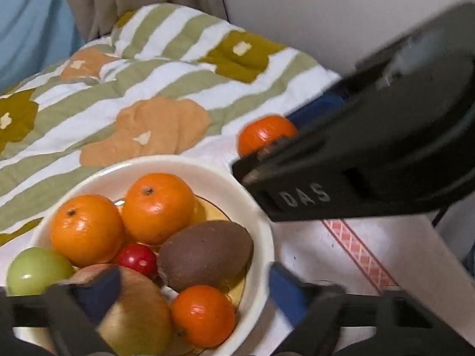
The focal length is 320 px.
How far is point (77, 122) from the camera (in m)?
0.703
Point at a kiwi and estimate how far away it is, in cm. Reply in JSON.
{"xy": [210, 252], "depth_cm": 20.1}
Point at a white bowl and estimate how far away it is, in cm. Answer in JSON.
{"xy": [210, 183], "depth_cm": 26.0}
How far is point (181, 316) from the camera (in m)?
0.173
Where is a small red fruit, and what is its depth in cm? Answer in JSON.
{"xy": [136, 257], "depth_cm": 21.6}
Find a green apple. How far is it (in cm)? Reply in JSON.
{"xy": [35, 269], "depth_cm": 18.8}
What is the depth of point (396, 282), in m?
0.192
